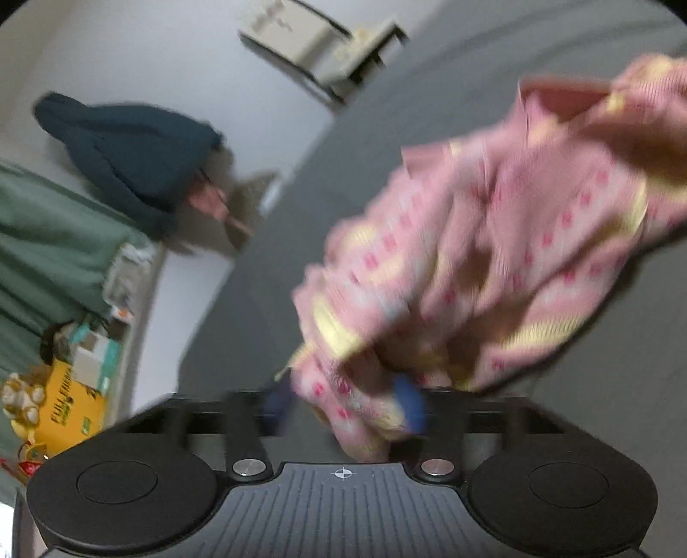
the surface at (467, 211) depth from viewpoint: 6in
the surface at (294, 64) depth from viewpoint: 50in
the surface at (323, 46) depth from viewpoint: 50in
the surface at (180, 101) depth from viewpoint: 48in
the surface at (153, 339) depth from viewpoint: 31in
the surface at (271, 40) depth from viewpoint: 47in
